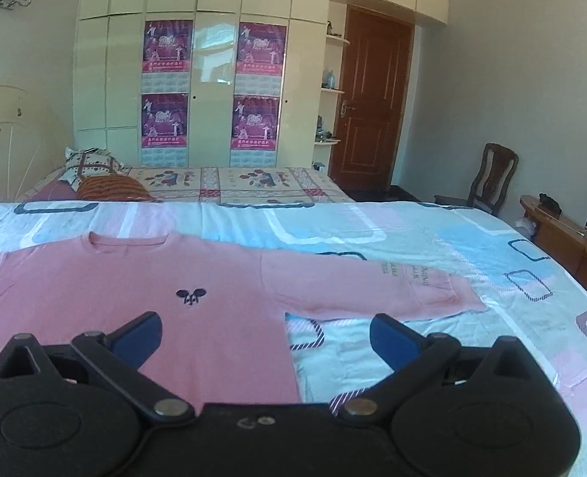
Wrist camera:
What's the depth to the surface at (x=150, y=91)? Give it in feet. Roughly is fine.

7 feet

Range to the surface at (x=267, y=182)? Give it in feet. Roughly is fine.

6 feet

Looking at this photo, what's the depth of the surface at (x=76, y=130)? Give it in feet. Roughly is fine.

7 feet

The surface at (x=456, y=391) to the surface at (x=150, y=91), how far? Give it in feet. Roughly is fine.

9 feet

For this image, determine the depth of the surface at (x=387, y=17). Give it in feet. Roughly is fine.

9 feet

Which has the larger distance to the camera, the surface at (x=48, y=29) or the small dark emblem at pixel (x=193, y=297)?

the surface at (x=48, y=29)

